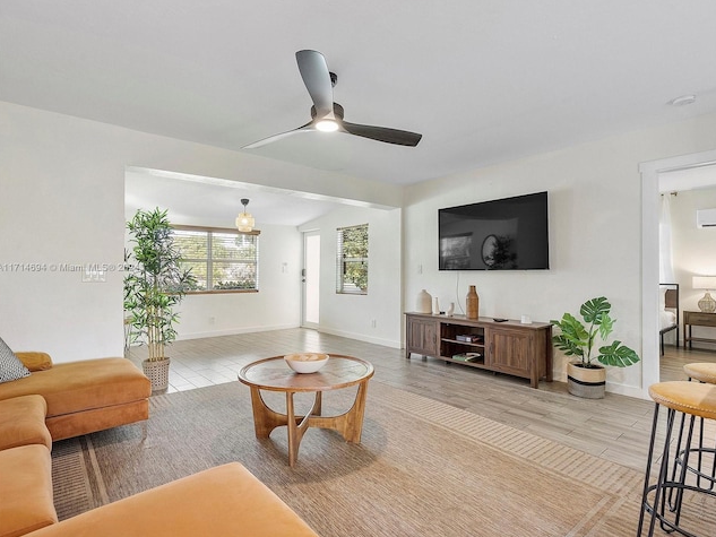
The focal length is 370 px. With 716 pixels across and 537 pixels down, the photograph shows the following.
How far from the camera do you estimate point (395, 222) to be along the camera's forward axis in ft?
19.7

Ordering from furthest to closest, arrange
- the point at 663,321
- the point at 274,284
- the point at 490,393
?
the point at 274,284 → the point at 663,321 → the point at 490,393

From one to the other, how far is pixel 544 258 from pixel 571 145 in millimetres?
1238

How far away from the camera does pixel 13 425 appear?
5.80ft

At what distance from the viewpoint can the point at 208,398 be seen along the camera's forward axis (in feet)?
11.7

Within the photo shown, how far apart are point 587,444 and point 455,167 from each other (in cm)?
343

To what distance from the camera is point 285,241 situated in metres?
8.01

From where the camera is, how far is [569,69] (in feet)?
8.17

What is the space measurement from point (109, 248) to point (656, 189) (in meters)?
5.13

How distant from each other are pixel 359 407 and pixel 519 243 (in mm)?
2856

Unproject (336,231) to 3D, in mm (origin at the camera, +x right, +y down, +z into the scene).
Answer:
(-425, -732, 7286)

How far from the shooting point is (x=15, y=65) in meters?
2.44

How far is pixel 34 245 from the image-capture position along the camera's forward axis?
3.07 m

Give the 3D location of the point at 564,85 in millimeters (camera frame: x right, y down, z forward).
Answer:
(1505, -1333, 2705)

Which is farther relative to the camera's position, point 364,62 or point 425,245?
point 425,245

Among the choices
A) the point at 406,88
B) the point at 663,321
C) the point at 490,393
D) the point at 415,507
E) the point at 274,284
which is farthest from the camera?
the point at 274,284

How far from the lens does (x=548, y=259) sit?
4116 mm

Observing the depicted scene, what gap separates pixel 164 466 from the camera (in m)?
2.30

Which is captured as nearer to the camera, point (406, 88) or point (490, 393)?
point (406, 88)

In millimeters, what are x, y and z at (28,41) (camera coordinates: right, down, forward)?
(-1957, -1351, 2193)

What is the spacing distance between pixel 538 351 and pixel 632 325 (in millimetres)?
887

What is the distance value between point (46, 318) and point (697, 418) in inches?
218

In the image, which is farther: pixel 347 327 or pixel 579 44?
pixel 347 327
